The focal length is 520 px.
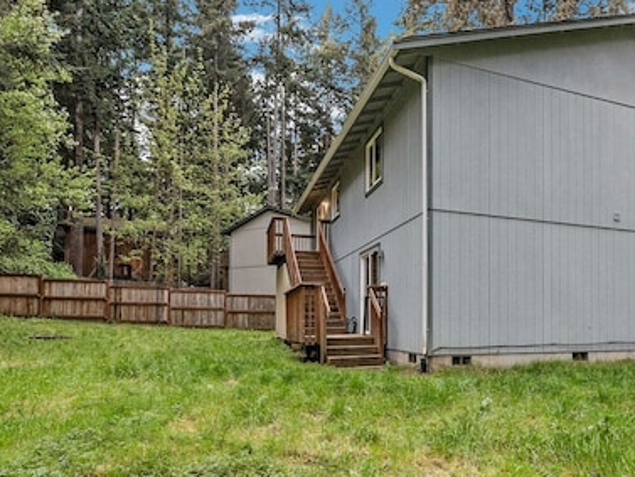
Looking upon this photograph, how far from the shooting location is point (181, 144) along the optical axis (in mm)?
22909

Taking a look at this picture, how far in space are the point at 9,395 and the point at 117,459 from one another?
276 cm

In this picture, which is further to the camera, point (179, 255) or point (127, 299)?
point (179, 255)

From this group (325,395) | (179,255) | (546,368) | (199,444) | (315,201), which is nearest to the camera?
(199,444)

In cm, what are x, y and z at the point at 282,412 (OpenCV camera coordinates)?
(-32, 167, 495)

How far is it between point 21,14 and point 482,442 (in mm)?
19796

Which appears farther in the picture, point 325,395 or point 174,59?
point 174,59

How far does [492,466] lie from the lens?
330cm

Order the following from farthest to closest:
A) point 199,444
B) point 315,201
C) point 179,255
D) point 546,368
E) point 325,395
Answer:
point 179,255, point 315,201, point 546,368, point 325,395, point 199,444

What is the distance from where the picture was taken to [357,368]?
25.9ft

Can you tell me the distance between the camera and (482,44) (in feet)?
26.3

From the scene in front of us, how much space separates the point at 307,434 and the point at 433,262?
12.8ft

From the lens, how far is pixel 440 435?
3967mm

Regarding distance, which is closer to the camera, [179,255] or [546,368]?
[546,368]

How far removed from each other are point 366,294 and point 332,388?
209 inches

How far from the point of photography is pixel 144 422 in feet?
15.2

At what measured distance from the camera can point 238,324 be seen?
18821 millimetres

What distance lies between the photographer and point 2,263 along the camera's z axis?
12.4 m

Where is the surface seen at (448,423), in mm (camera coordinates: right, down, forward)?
(1145, 1615, 4270)

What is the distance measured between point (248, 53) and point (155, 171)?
31.4 feet

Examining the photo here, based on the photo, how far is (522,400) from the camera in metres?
5.07

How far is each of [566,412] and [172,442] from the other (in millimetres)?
3468

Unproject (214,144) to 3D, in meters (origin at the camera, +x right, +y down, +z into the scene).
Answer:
(-4.15, -3.91, 23.01)
